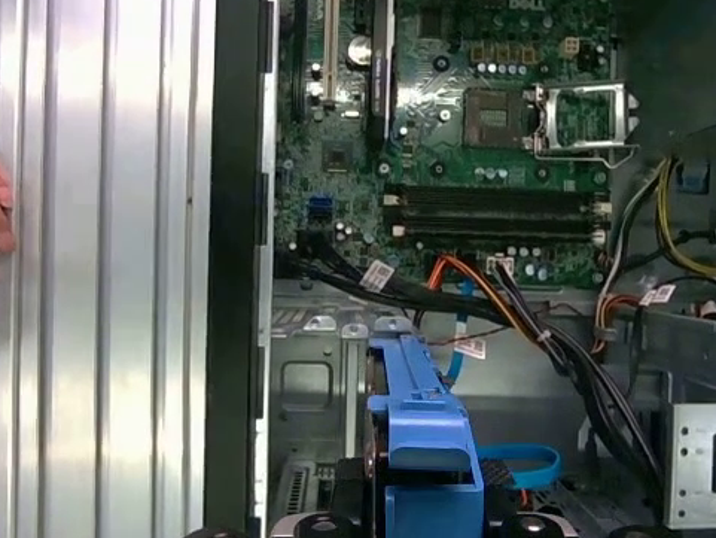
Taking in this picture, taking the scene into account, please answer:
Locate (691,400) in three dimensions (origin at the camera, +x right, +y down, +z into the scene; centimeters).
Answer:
(18.4, 7.2, 31.8)

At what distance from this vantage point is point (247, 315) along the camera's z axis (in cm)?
25.7

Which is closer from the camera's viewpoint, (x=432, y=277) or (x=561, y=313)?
(x=432, y=277)

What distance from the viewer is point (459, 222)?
1.340 ft

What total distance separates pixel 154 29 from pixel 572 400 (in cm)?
41.1

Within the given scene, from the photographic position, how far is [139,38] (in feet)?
1.398

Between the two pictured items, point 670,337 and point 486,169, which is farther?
point 486,169

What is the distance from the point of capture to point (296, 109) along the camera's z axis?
409 mm

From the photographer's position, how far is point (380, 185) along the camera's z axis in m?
0.415

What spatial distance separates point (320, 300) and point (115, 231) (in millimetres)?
156

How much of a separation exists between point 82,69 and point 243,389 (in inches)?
11.66

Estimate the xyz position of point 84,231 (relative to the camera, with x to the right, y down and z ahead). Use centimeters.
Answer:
(-19.6, -2.7, 42.7)

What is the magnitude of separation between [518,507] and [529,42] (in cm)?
37.1

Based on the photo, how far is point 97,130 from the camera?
0.426 metres

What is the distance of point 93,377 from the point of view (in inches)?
16.92

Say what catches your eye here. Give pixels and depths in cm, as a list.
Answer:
- disk (420, 415): 14.0 cm

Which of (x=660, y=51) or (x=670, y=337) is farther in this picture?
(x=660, y=51)

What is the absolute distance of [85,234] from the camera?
0.427 meters
